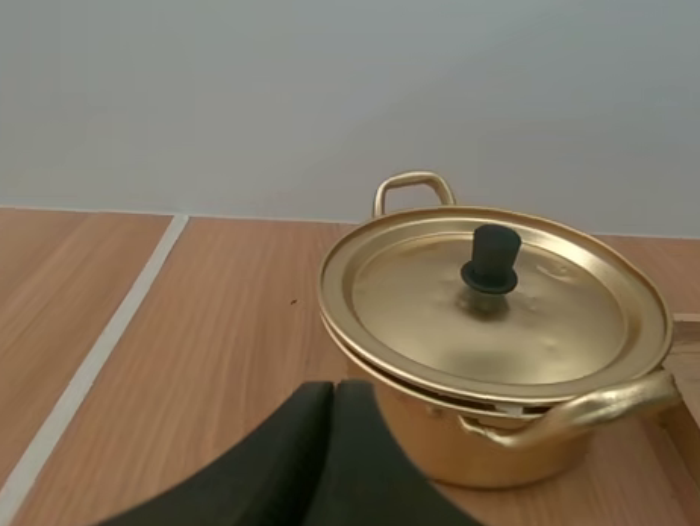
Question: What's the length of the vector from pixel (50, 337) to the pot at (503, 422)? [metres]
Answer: roughly 0.276 metres

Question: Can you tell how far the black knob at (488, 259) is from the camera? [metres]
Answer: roughly 0.270 metres

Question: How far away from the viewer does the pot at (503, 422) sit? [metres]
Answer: roughly 0.221 metres

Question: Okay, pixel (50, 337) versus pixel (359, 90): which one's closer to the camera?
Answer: pixel (50, 337)

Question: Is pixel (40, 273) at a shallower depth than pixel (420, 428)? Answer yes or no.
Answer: no

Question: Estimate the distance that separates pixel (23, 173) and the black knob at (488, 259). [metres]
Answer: roughly 0.396 metres

